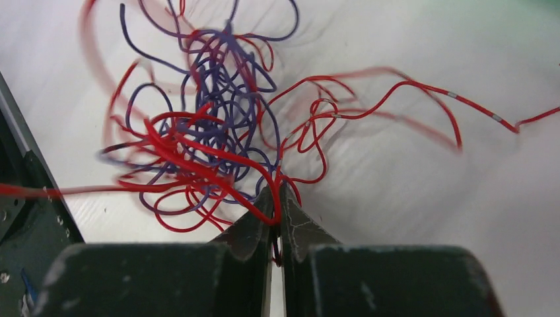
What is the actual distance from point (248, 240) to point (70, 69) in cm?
27.4

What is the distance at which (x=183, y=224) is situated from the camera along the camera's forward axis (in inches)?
7.13

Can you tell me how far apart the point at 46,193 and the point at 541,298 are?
1.090 ft

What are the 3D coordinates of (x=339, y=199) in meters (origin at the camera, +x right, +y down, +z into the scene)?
(0.030, 0.020, 0.142)

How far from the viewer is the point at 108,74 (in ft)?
0.763

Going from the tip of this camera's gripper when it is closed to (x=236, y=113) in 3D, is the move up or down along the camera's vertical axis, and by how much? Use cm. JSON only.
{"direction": "up", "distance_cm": 4.3}

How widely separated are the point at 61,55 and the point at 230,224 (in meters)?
0.245

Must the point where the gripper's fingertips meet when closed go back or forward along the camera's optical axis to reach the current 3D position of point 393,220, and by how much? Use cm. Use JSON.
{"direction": "back", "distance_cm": 1.9}

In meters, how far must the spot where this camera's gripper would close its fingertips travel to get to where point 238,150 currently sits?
0.035

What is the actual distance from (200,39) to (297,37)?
2.78 inches

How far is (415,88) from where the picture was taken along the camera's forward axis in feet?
0.436

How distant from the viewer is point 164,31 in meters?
0.210

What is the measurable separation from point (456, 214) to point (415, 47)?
79 millimetres

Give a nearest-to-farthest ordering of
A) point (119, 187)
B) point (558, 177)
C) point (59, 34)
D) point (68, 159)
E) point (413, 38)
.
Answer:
point (558, 177)
point (413, 38)
point (119, 187)
point (68, 159)
point (59, 34)

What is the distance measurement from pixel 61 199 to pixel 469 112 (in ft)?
0.982

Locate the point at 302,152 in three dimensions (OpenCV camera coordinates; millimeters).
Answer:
(13, -4, 153)

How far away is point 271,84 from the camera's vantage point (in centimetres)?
16.5

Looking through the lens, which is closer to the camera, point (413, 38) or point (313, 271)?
point (313, 271)

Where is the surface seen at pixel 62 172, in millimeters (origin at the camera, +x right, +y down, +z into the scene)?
(-186, 11, 244)

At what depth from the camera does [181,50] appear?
200mm

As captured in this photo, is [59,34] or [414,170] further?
[59,34]

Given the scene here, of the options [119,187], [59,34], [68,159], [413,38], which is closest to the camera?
[413,38]

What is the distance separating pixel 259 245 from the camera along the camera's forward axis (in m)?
0.076

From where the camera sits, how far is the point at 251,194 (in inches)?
6.53

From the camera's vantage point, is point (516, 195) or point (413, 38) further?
point (413, 38)

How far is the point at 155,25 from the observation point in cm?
21.5

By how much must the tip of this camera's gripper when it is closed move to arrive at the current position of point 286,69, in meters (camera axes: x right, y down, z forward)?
(0.006, -0.068, 0.014)
